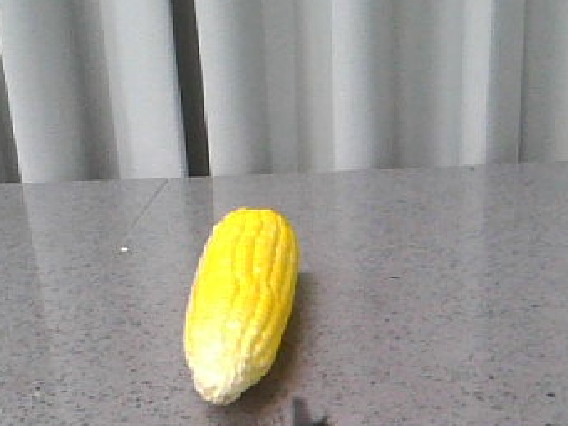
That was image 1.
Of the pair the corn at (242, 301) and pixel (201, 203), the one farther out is pixel (201, 203).
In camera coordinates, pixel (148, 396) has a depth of 14.1 inches.
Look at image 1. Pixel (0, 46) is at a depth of 28.9 inches.
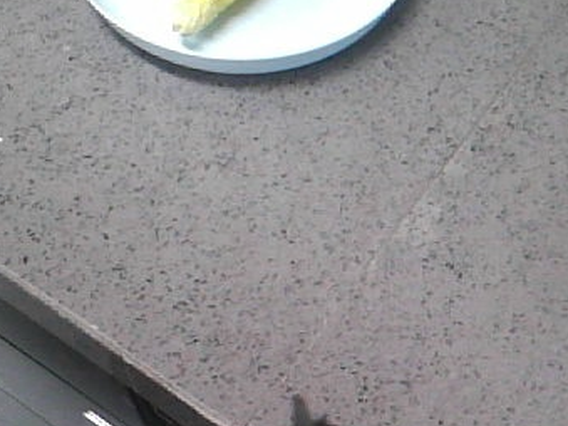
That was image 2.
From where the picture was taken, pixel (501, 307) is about 13.6 inches away.
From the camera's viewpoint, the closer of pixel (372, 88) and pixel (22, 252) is pixel (22, 252).
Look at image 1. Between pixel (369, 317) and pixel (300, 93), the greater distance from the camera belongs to pixel (300, 93).
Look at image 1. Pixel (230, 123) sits 29.3 inches from the camera.
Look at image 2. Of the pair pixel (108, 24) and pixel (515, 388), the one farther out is pixel (108, 24).
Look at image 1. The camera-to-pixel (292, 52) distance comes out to 28.8 inches.
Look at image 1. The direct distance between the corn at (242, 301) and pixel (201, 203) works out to 12.5 inches.
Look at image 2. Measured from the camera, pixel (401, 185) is 15.0 inches away.
